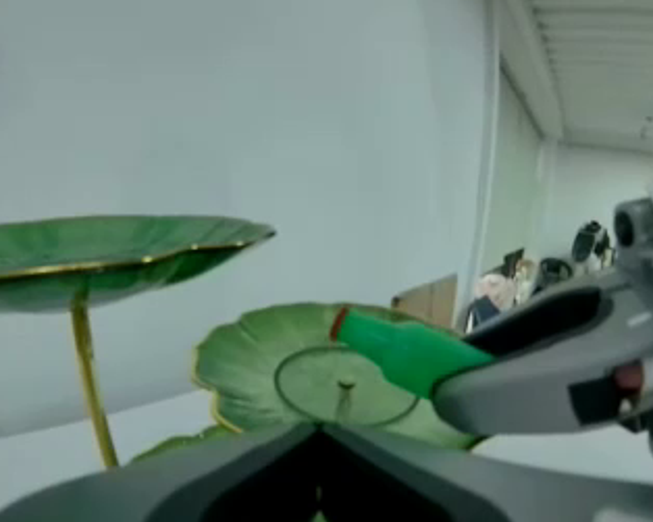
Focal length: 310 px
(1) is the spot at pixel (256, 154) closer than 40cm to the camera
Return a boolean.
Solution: false
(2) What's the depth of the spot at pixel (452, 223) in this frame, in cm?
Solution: Maybe 135.2cm.
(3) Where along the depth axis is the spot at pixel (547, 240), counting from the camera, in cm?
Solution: Its depth is about 464.6cm.
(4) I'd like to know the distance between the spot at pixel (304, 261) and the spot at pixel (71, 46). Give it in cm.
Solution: It's about 57.3cm.
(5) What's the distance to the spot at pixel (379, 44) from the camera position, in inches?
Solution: About 30.1in.
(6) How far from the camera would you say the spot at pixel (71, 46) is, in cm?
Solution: Approximately 29.7cm.
